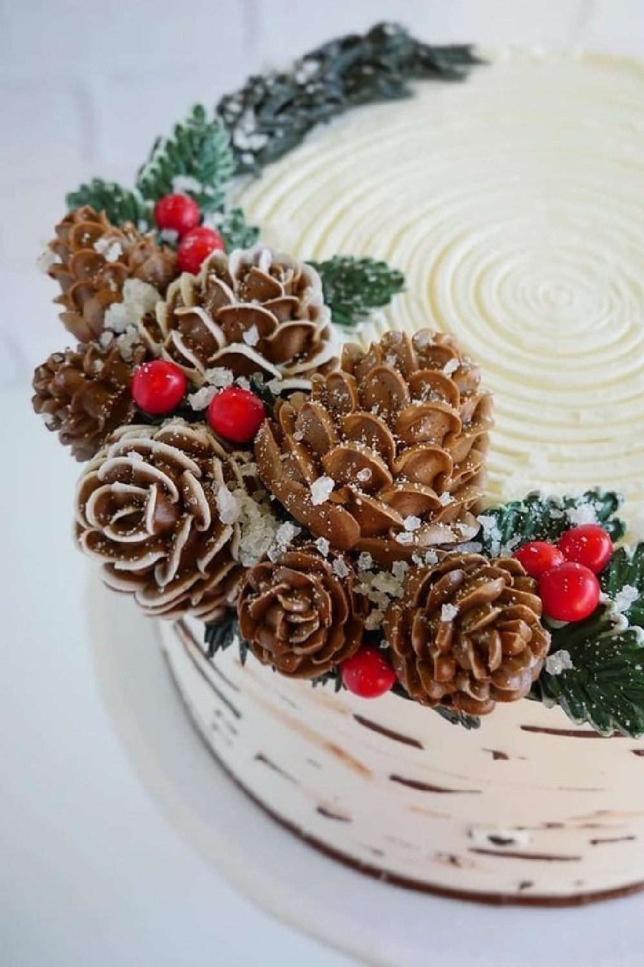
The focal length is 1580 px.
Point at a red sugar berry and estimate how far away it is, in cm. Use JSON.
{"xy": [236, 414], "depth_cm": 34.8}
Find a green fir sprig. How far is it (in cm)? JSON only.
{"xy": [332, 89], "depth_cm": 49.1}
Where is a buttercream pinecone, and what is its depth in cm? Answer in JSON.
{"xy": [382, 449], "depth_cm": 32.6}
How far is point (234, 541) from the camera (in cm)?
33.7
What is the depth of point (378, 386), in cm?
33.1
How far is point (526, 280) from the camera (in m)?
0.420
